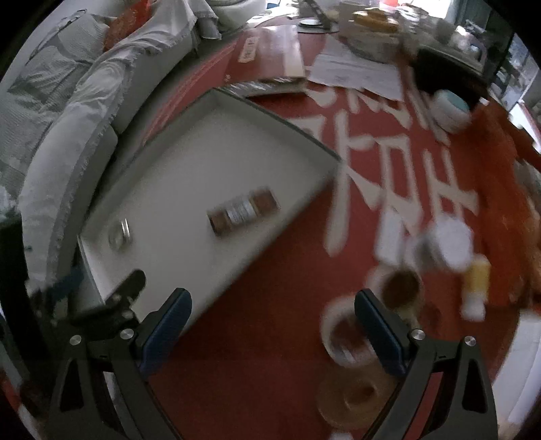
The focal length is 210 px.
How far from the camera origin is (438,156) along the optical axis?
0.644 ft

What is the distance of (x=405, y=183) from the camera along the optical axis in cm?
19.4

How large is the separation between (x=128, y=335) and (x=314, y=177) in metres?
0.201

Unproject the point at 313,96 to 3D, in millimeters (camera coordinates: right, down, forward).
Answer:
(57, -185, 241)

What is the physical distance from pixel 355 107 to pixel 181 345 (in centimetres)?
35.5

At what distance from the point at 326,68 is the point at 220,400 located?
466 millimetres

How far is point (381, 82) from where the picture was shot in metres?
0.236

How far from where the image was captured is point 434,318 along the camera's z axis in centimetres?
15.2

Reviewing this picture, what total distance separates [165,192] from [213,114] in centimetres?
12.7

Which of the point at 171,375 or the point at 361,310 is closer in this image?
the point at 361,310

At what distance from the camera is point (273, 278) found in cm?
18.7

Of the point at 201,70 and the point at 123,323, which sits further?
the point at 201,70

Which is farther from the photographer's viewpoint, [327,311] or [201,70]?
[201,70]

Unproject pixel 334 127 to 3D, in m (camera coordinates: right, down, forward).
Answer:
(0.075, -0.125, 0.222)

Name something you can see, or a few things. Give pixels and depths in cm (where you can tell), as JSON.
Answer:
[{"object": "small metal ring-shaped tin", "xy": [119, 235]}, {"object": "small brown spice jar", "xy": [243, 210], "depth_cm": 19.3}, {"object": "white lidded container", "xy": [451, 242], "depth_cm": 10.8}, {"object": "teal-topped white tub", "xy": [451, 110]}, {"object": "white shallow tray", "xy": [162, 257], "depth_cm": 20.1}, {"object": "yellow bottle", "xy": [477, 283]}]

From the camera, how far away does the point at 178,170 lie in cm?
23.1

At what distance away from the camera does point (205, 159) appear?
0.229m

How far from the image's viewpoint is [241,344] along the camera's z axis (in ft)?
0.569
